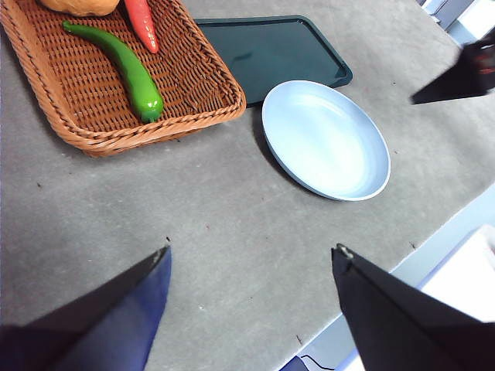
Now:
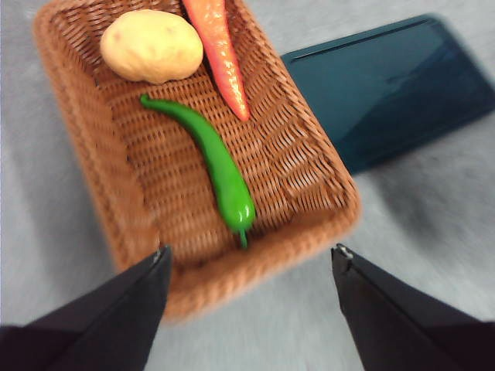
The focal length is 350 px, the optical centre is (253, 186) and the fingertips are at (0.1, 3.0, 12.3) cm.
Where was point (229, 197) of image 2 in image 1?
[139, 90]
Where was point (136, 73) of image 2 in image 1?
[60, 1]
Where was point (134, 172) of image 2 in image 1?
[55, 75]
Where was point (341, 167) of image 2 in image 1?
[231, 77]
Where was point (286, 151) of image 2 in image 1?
[189, 72]
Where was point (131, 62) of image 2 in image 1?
out of view
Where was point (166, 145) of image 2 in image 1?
[85, 60]
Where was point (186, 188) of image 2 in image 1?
[102, 91]
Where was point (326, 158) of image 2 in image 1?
[219, 70]
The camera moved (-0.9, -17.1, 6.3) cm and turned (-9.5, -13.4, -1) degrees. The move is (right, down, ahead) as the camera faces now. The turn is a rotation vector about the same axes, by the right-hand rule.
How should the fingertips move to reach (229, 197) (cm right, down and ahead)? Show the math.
Same point in image 1: (139, 90)
Lens distortion: small
Corrected for the turn = (139, 90) rotated by (9.5, 13.4, 1) degrees = (223, 29)
Parallax in y = 29 - 197 = -168 px
Pixels from centre = 29 - 186 = -157 px
Depth = (focal length × move down - pixels from centre × move ahead) / parallax = (350 × (-17.1) - (-157) × 6.3) / (-168) = (-5985 - (-989.1)) / (-168) = -4995.9 / (-168) = 29.7 cm
Right of the camera = (x - centre x) × depth / focal length = (229 - 253) × 29.7 / 350 = -2.0 cm
Down from the camera = (y - centre y) × depth / focal length = (197 - 186) × 29.7 / 350 = 0.9 cm
From the fingertips = (right, down, depth) - fingertips = (-2.0, 0.9, 29.7) - (0.1, 3.0, 12.3) = (-2.1, -2.1, 17.4) cm
Between the fingers? no
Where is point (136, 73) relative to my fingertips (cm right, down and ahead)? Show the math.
Same point in image 1: (60, 1)
Lens distortion: small
Corrected for the turn = (60, 1) rotated by (9.5, 13.4, 1) degrees = (146, -60)
Parallax in y = -60 - 73 = -133 px
Pixels from centre = -60 - 186 = -246 px
Depth = (focal length × move down - pixels from centre × move ahead) / parallax = (350 × (-17.1) - (-246) × 6.3) / (-133) = (-5985 - (-1549.8)) / (-133) = -4435.2 / (-133) = 33.3 cm
Right of the camera ≈ -11.0 cm
Down from the camera ≈ -10.6 cm
From the fingertips = (right, down, depth) - fingertips = (-11.0, -10.6, 33.3) - (0.1, 3.0, 12.3) = (-11.1, -13.6, 21.0) cm
Between the fingers? no
